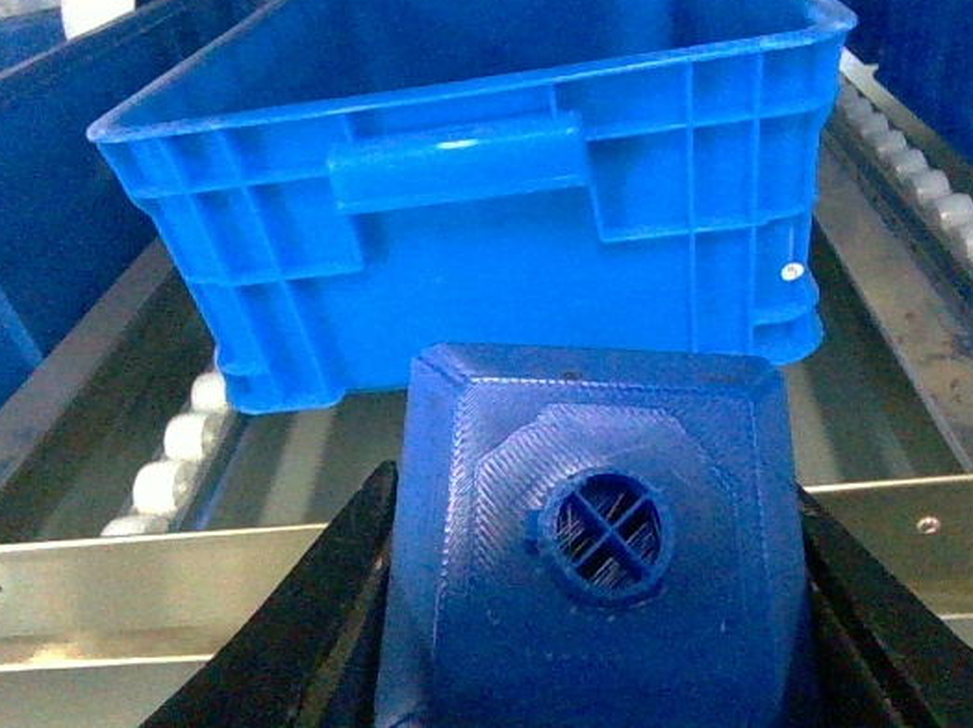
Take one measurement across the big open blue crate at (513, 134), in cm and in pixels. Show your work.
Physical size ≈ 29.5 cm
Endpoints: (113, 172), (833, 104)
Size in pixels = √((833 - 113)² + (172 - 104)²) = 723 px
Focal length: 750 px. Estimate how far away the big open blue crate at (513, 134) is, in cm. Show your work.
Distance = focal length × physical size / size in pixels = 750 × 29.5 / 723 = 30.6 cm
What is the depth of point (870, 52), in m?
0.67
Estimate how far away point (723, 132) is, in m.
0.29
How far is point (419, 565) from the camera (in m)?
0.07
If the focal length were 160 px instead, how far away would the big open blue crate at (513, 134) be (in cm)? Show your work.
Distance = focal length × physical size / size in pixels = 160 × 29.5 / 723 = 6.5 cm
